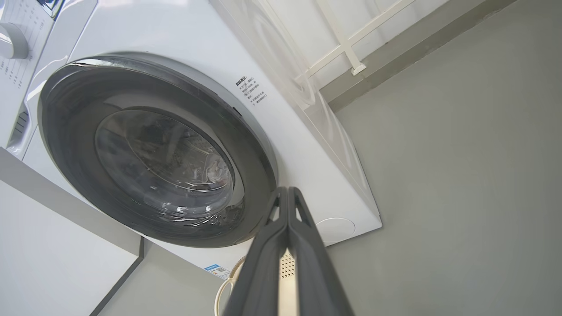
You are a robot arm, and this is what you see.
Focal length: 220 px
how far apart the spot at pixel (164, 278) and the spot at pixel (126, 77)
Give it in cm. 113.4 centimetres.
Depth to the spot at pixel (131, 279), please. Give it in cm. 132.2 centimetres.
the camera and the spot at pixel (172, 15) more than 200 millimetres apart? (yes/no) Yes.
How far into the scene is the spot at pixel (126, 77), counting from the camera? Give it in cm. 29.1 centimetres.
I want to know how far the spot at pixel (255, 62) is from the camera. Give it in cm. 31.3 centimetres.
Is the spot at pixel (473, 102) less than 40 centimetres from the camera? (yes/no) No.
